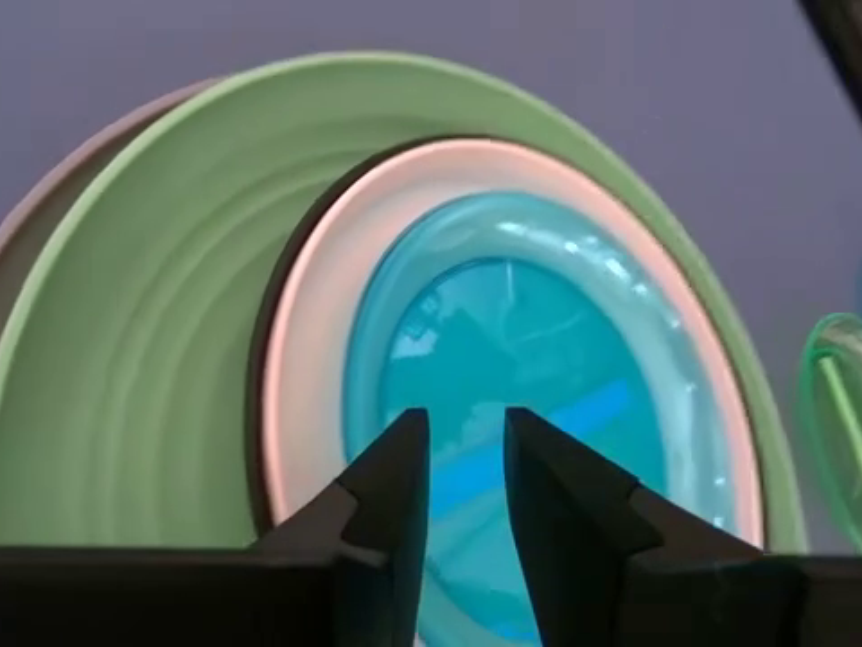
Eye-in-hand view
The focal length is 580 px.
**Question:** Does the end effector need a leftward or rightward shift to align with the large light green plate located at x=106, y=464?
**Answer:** left

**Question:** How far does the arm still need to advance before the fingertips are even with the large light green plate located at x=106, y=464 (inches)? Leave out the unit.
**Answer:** 0.7

